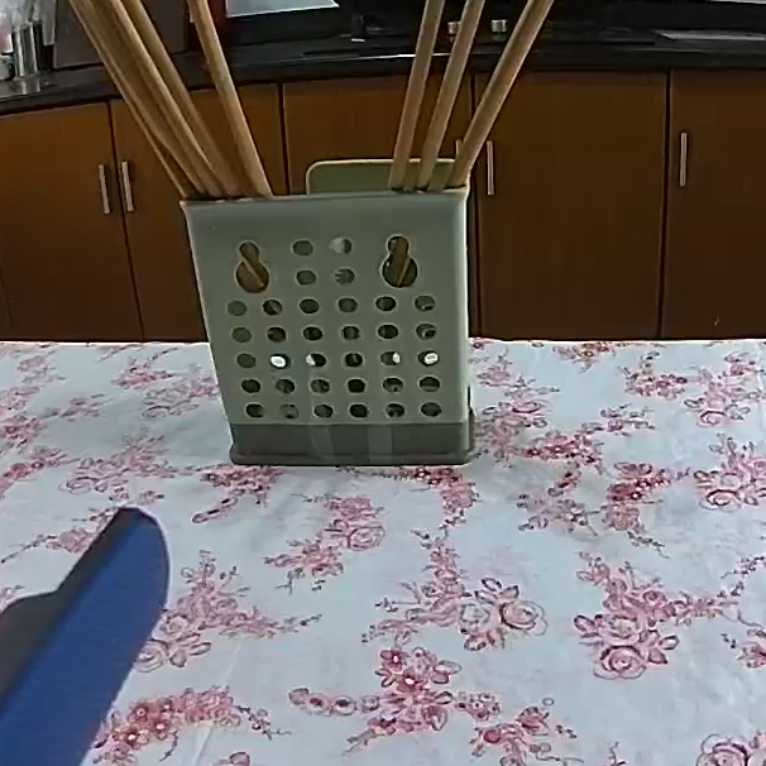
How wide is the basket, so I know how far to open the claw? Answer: ~12.6 cm.
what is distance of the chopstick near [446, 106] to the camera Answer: ~30.7 cm.
